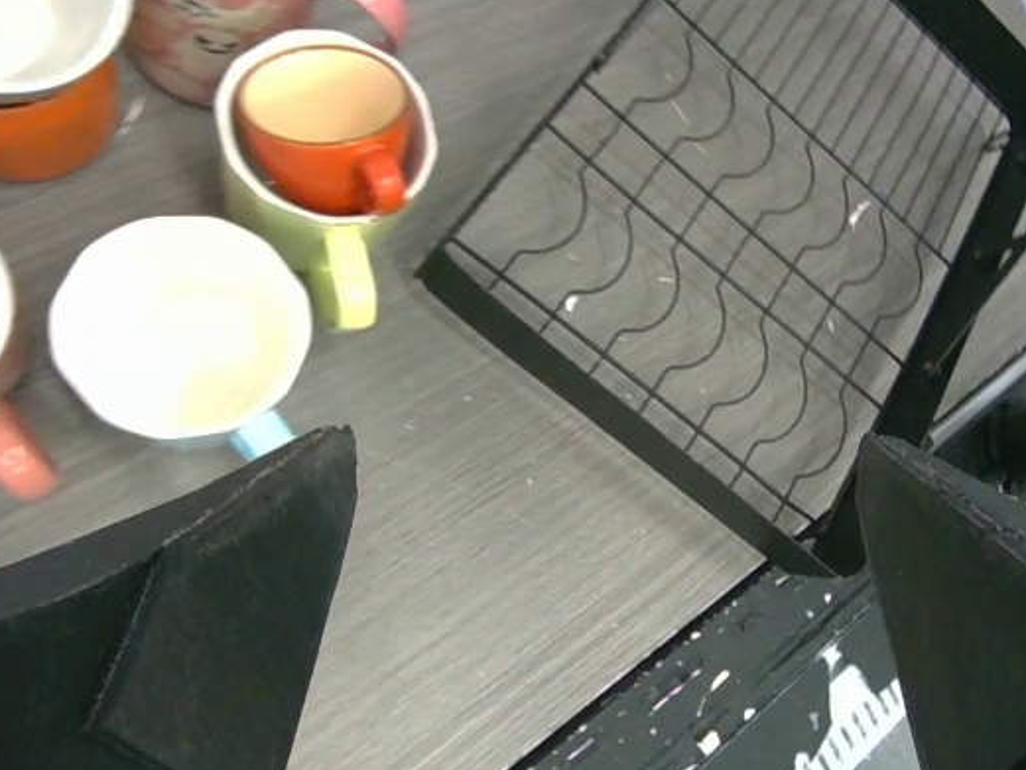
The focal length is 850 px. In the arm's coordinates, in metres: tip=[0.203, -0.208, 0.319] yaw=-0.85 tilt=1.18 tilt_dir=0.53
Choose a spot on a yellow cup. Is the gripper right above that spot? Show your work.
Yellow cup: pixel (320, 241)
Where the gripper would land: (352, 527)
Gap right in the image ≈ -0.035 m
Gap up in the image ≈ 0.110 m
Image right, in the arm's axes = (cos(yaw), sin(yaw)) = (cos(-0.85), sin(-0.85)) = (0.660, -0.751)
Image up, in the arm's axes = (-sin(yaw), cos(yaw)) = (0.751, 0.660)
Move = gap right × image right + gap up × image up = -0.035 × (0.660, -0.751) + 0.110 × (0.751, 0.660) = (0.060, 0.099) m
Target = tip + move = (0.203, -0.208) + (0.060, 0.099) = (0.263, -0.109) m
Length of the move = √(0.060² + 0.099²) = 0.116 m
Lined up (within 0.02 m)? 0.116 ≥ 0.02, so no
